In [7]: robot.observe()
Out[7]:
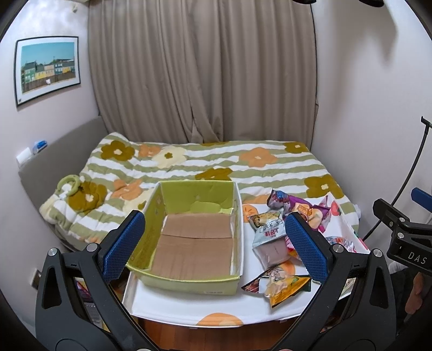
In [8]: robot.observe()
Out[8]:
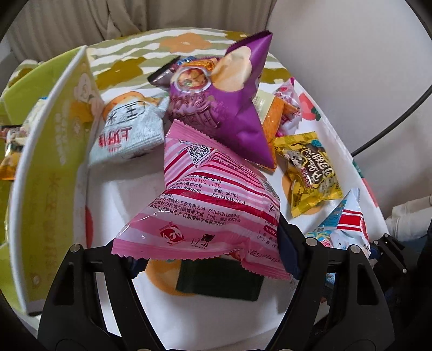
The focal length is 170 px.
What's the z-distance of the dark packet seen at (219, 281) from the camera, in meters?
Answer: Approx. 0.147 metres
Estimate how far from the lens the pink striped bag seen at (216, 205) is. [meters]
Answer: Approx. 0.074 metres
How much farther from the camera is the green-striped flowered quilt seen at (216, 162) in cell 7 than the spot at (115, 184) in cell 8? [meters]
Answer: 1.036 metres
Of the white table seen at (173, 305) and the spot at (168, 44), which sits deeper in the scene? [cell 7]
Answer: The spot at (168, 44)
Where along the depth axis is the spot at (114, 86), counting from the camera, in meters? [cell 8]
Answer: Approx. 0.509 metres
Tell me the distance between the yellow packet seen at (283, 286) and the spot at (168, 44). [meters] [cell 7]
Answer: Approx. 1.623 metres
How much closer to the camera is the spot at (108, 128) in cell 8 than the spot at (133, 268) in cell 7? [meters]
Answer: 0.110 metres
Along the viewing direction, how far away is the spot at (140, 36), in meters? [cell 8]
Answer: Approx. 0.714 metres
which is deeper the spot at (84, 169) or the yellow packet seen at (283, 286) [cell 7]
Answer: The spot at (84, 169)
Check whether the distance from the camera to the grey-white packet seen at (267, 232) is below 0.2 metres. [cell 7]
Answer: No
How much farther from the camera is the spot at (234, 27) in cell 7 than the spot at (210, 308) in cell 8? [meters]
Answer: 0.893 metres
